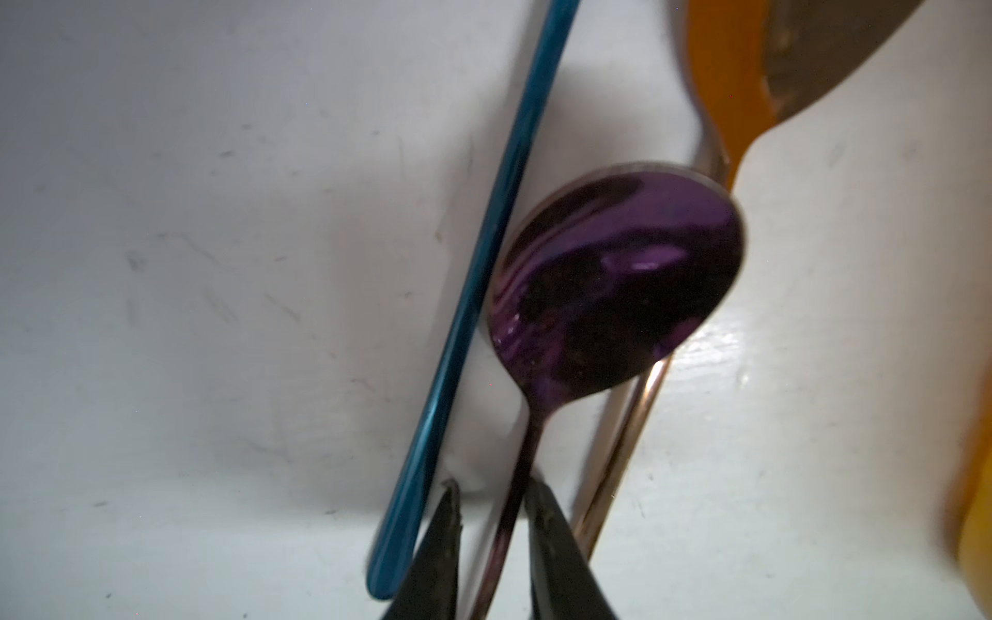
Operator: Is the copper handle at column 622, row 446 within a radius of 2 centimetres around the gripper fingertips? Reply YES or NO.
Robot: NO.
Operator: I want to touch the blue handle at column 471, row 301. How should I move, in my own frame? A rough figure will do. Say it as you would aloud.
Robot: Left zero centimetres, up five centimetres and forward zero centimetres.
